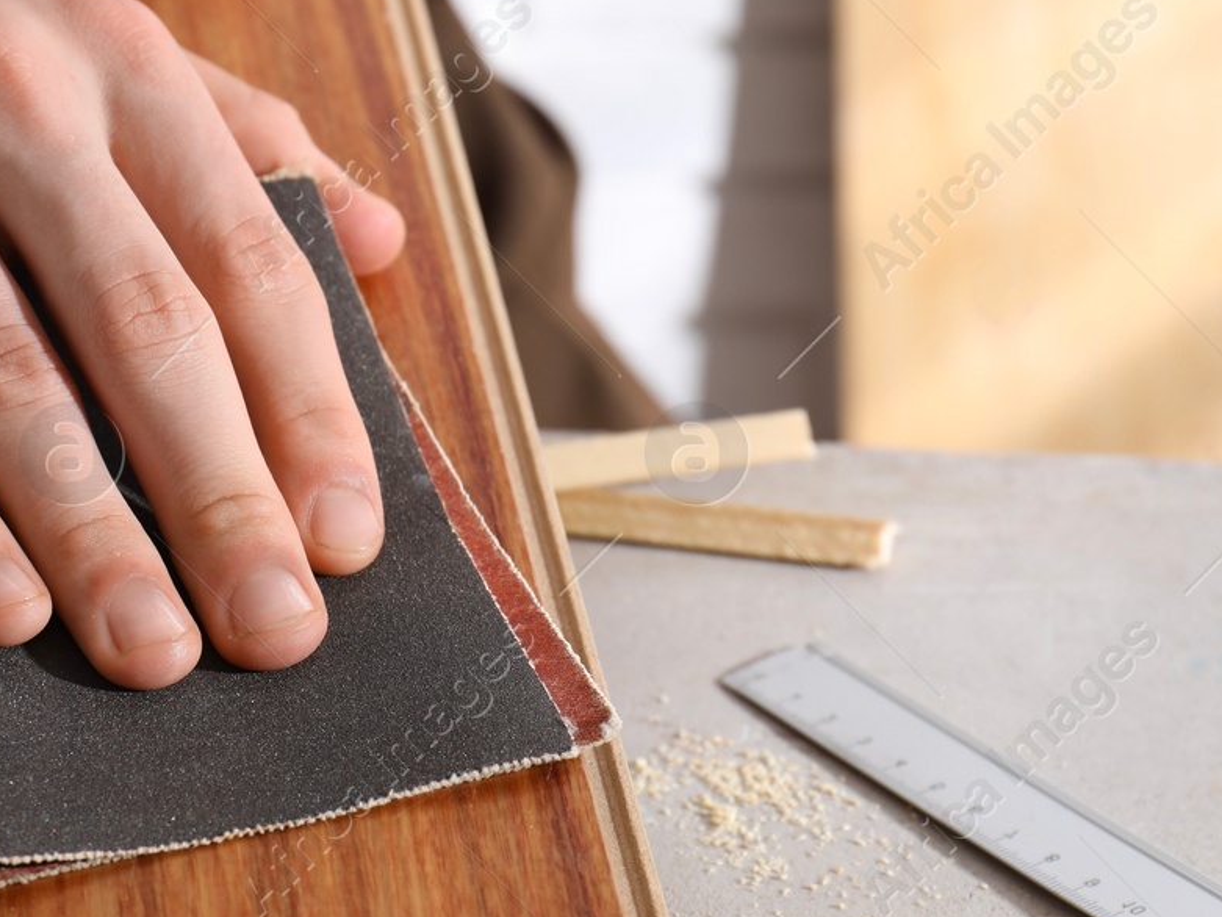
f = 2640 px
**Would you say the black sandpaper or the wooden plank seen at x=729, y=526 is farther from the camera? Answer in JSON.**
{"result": "wooden plank"}

